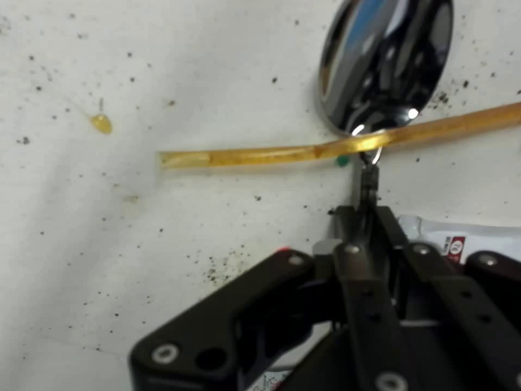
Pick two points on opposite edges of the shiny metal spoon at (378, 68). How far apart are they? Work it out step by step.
Real size ≈ 4.3 cm
Edge pixels: (318, 68), (444, 68)
Size in pixels = 444 − 318 = 126 px
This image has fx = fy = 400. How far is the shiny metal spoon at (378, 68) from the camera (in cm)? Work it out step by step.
Distance from the camera = focal length × real size / size in pixels = 400 × 4.3 / 126 = 13.7 cm
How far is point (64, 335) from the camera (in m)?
0.173
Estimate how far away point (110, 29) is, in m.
0.120
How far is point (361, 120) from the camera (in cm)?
14.3
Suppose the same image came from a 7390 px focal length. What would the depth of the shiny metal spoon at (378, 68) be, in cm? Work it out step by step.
Distance from the camera = focal length × real size / size in pixels = 7390 × 4.3 / 126 = 252.2 cm
